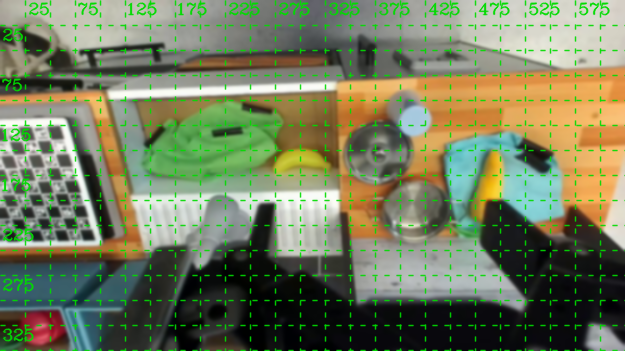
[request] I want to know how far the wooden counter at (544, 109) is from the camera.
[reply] 50.5 cm
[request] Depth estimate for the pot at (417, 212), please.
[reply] 56.2 cm
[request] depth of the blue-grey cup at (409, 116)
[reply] 45.0 cm
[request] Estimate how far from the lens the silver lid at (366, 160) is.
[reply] 55.1 cm
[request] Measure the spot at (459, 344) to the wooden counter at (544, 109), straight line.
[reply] 52.8 cm
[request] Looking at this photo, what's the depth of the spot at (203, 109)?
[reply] 63.4 cm
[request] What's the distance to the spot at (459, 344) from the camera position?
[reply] 7.6 cm
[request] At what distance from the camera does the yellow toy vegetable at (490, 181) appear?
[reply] 50.7 cm
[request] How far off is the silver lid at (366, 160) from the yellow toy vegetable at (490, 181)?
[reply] 16.8 cm
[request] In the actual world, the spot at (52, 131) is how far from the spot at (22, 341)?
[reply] 27.8 cm
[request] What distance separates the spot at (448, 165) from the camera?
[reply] 53.3 cm
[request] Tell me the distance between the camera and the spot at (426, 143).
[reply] 53.7 cm
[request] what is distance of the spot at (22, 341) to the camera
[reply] 49.4 cm
